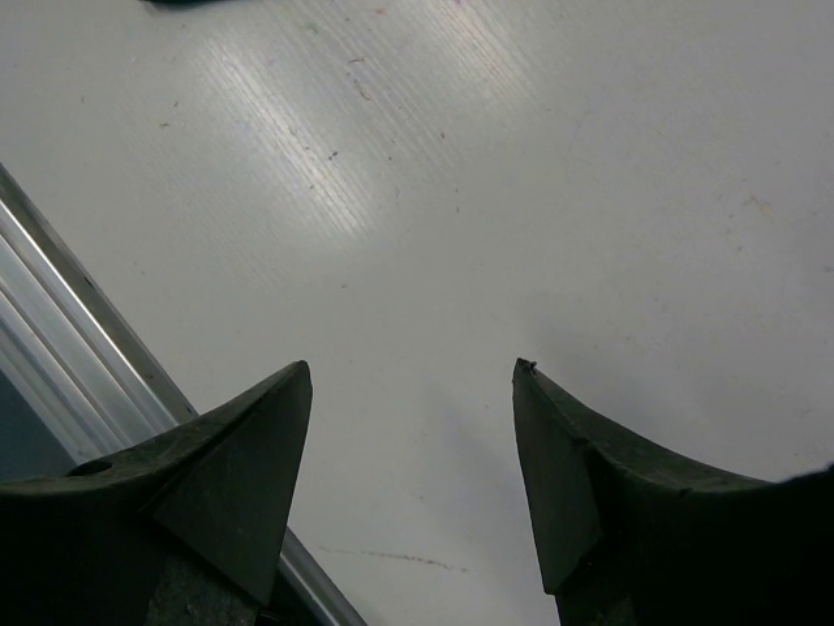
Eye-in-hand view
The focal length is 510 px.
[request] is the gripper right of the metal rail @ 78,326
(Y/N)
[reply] Y
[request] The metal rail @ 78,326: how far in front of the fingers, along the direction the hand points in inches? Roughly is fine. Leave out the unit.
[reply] 5
